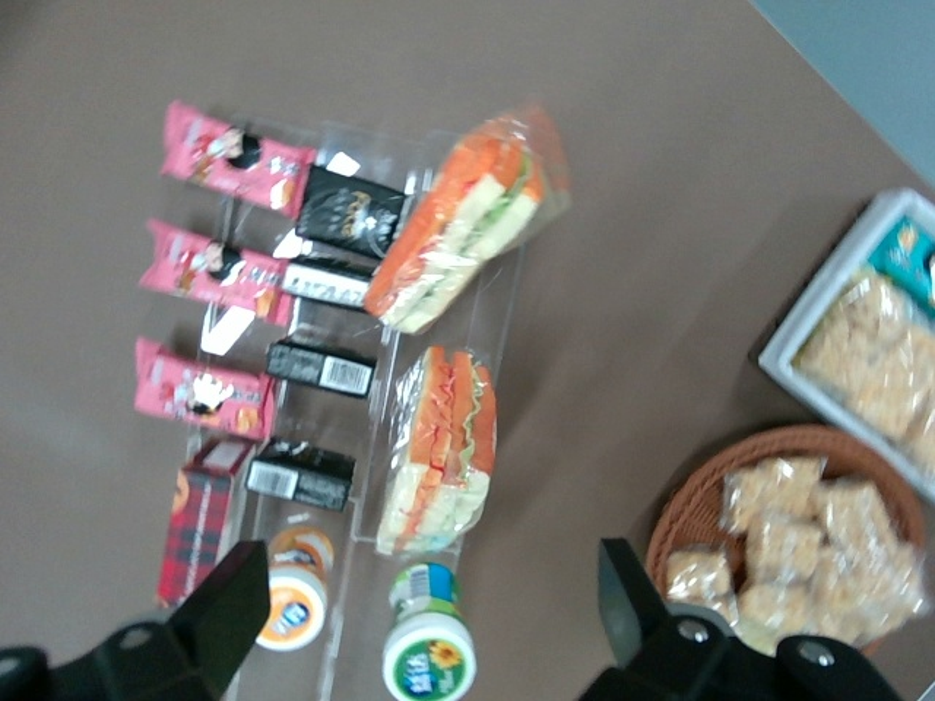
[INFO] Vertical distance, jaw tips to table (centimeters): 39
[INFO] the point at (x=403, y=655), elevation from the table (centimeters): 23
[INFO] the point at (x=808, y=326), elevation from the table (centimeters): 5
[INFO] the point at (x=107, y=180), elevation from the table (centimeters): 0
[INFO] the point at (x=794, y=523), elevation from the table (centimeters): 6
